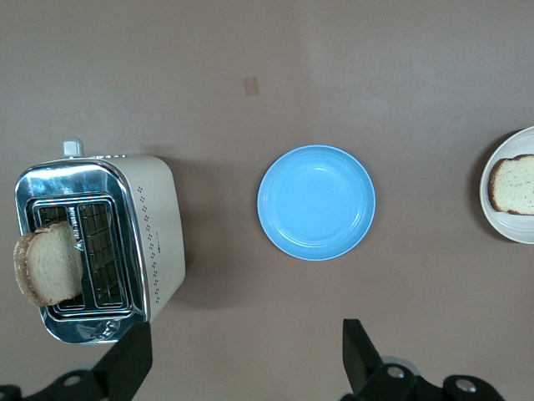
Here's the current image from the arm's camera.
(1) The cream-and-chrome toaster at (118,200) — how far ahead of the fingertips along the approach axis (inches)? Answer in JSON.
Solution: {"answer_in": 9.3}
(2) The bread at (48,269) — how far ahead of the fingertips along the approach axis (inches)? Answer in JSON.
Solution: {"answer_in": 8.9}
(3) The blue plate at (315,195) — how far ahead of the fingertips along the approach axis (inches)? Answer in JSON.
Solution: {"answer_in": 15.7}
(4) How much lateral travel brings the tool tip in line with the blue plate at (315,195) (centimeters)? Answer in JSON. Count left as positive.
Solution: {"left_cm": -8.9}
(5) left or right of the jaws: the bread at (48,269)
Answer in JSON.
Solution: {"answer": "left"}
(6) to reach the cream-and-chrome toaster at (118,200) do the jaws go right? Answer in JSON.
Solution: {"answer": false}
